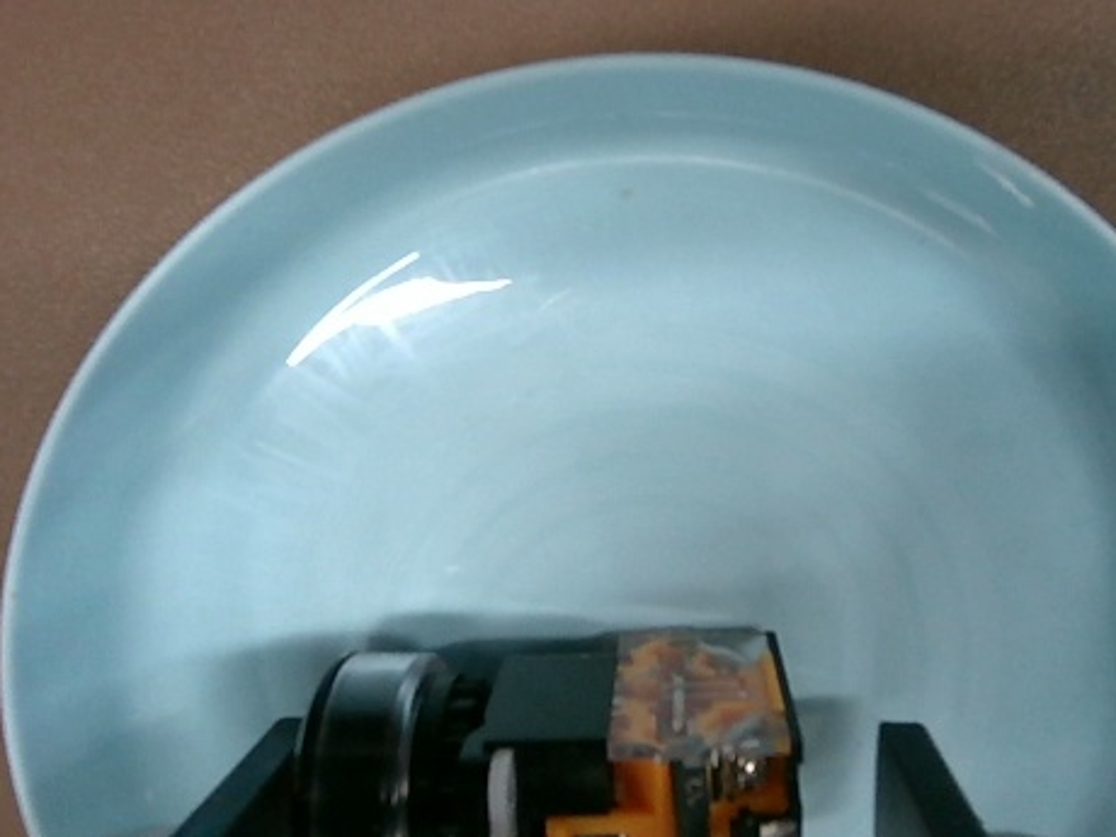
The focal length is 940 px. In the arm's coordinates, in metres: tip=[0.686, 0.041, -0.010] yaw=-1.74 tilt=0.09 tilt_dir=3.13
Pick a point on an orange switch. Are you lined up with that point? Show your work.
Orange switch: at (629, 799)
Going straight down, the gripper lands at: (601, 773)
Offset right in the picture ≈ 0.007 m
Offset up in the picture ≈ 0.020 m (measured parallel to the ground, though from here the point appears below the landing spot)
Picture right, in the arm's axes = (cos(yaw), sin(yaw)) = (cos(-1.74), sin(-1.74)) = (-0.168, -0.986)
Picture up, in the arm's axes = (-sin(yaw), cos(yaw)) = (0.986, -0.168)
Move = offset right × picture right + offset up × picture up = 0.007 × (-0.168, -0.986) + 0.020 × (0.986, -0.168) = (0.019, -0.010) m
Goal = tip + move = (0.686, 0.041) + (0.019, -0.010) = (0.705, 0.031) m
Distance to move = √(0.019² + (-0.010)²) = 0.021 m
Lined up (within 0.02 m)? 0.021 ≥ 0.02, so no
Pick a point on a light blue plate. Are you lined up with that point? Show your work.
Light blue plate: at (675, 360)
Going straight down, the gripper lands at: (601, 773)
Offset right in the picture ≈ 0.015 m
Offset up in the picture ≈ 0.074 m
Picture right, in the arm's axes = (cos(yaw), sin(yaw)) = (cos(-1.74), sin(-1.74)) = (-0.168, -0.986)
Picture up, in the arm's axes = (-sin(yaw), cos(yaw)) = (0.986, -0.168)
Move = offset right × picture right + offset up × picture up = 0.015 × (-0.168, -0.986) + 0.074 × (0.986, -0.168) = (0.070, -0.027) m
Goal = tip + move = (0.686, 0.041) + (0.070, -0.027) = (0.756, 0.014) m
Distance to move = √(0.070² + (-0.027)²) = 0.075 m
Lined up (within 0.02 m)? 0.075 ≥ 0.02, so no
